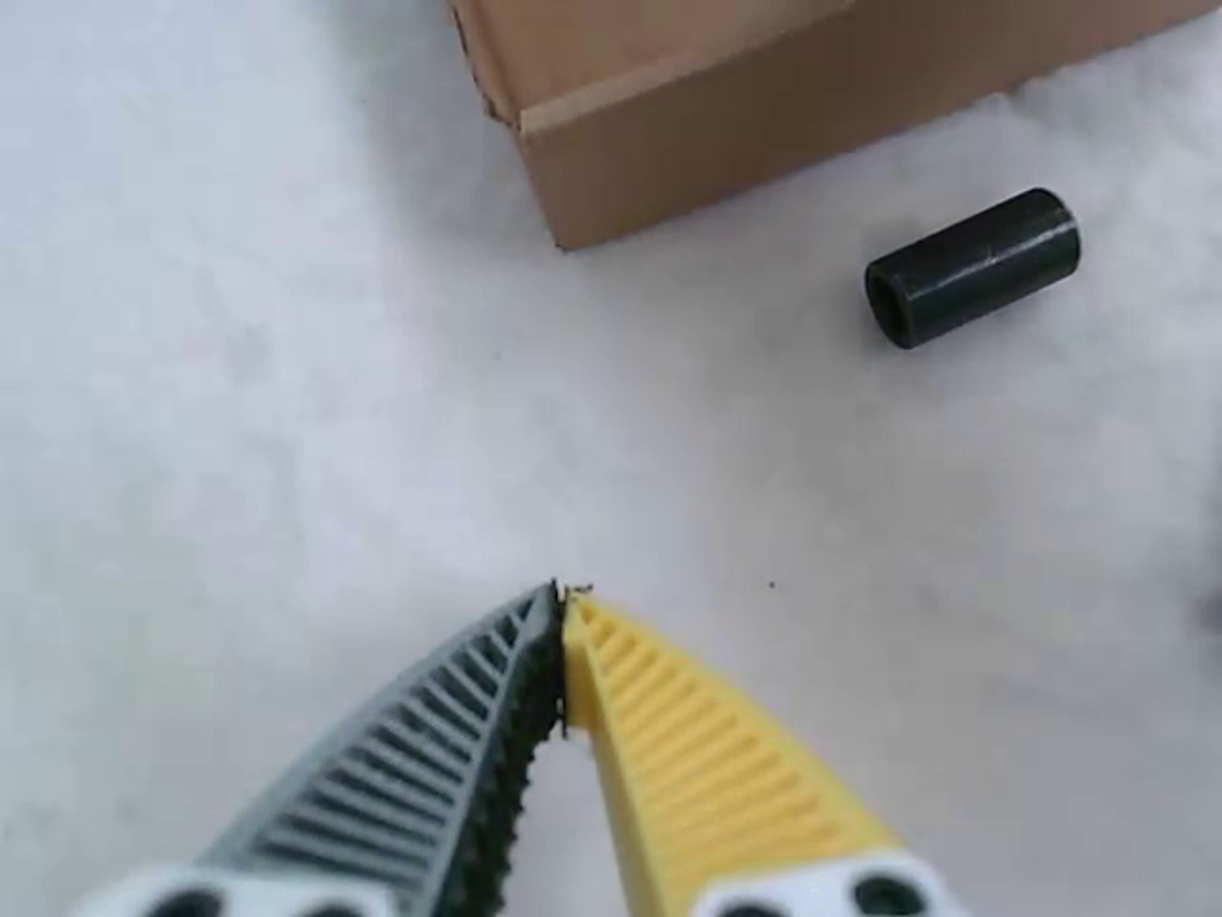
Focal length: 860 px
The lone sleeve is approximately 0.018 m in width.
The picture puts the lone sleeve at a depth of 0.157 m.
